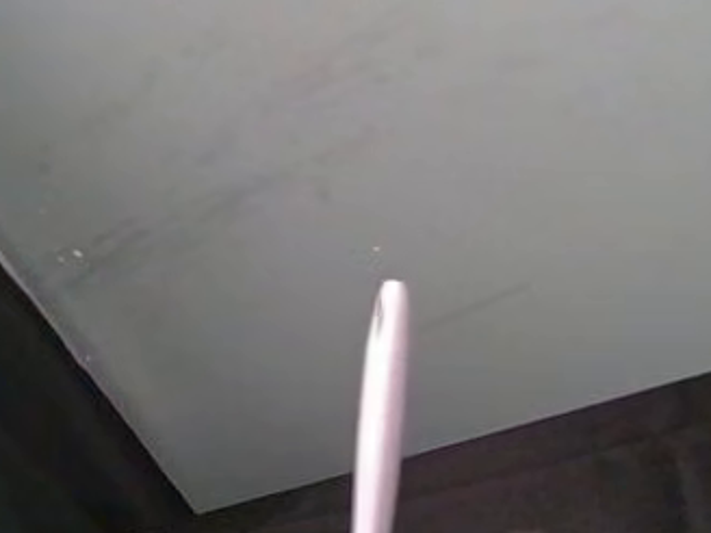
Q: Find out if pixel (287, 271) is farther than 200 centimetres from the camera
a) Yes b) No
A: b
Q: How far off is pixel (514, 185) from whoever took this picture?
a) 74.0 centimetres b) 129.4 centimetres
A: a
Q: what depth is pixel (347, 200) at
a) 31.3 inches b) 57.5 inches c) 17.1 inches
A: a
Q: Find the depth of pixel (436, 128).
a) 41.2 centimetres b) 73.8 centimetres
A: b
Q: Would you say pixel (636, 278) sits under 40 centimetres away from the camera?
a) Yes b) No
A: b
